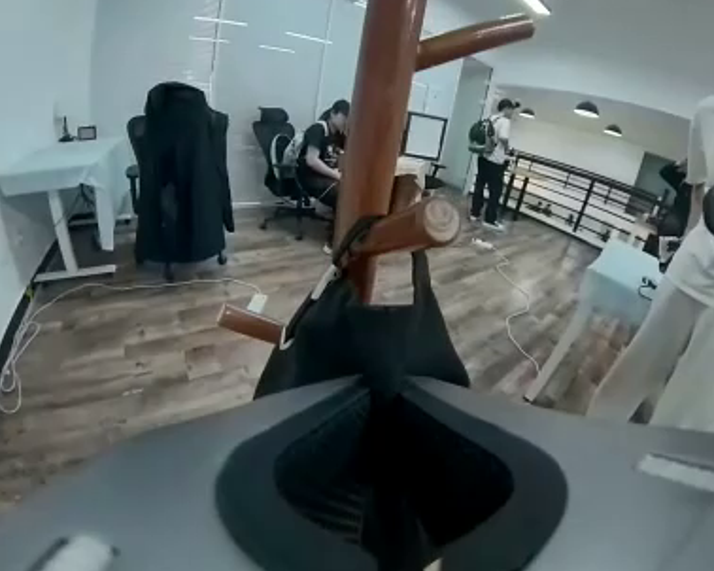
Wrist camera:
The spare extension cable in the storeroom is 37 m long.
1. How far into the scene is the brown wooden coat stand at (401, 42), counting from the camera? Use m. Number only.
0.10
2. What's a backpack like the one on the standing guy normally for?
Carrying personal belongings
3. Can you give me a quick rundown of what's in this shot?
It's an office with a wood-look floor, where a wooden post with pegs stands in front of desks, chairs and a few people.
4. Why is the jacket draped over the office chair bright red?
It's not red, it's black.
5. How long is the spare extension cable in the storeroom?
The spare extension cable is 37 m long.
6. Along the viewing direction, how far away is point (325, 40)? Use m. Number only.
2.15
